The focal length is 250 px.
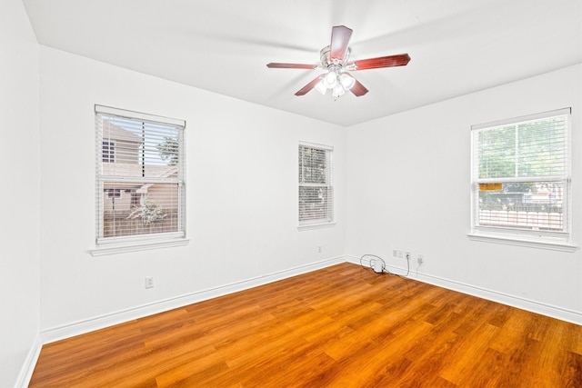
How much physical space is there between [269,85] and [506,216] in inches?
126

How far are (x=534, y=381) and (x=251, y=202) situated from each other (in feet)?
10.1

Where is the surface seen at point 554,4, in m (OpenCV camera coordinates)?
(1.79, -1.29, 1.72)

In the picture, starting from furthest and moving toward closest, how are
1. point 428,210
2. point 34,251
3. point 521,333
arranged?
point 428,210 > point 521,333 > point 34,251

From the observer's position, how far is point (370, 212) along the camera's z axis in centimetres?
439

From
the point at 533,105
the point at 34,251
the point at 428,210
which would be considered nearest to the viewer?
the point at 34,251

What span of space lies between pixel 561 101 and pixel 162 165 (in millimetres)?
4262

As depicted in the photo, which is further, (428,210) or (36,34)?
(428,210)

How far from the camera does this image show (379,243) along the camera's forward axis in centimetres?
425

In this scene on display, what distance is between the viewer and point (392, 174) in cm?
409

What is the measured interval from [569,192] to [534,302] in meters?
1.22

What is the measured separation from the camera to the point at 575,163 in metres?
2.51

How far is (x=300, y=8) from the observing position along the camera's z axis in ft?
5.68

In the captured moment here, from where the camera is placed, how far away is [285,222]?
12.7ft

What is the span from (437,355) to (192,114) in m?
3.37

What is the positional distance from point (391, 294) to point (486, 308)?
993 mm

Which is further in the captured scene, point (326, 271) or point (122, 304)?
point (326, 271)

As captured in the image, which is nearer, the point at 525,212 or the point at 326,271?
the point at 525,212

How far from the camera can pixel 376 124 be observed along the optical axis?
4309mm

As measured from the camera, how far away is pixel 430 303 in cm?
297

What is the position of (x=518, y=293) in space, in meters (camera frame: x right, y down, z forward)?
(2.57, 1.12, 2.85)

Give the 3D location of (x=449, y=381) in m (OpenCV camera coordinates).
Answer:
(1.10, 1.29, 1.75)

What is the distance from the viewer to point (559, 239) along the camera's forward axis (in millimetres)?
2646
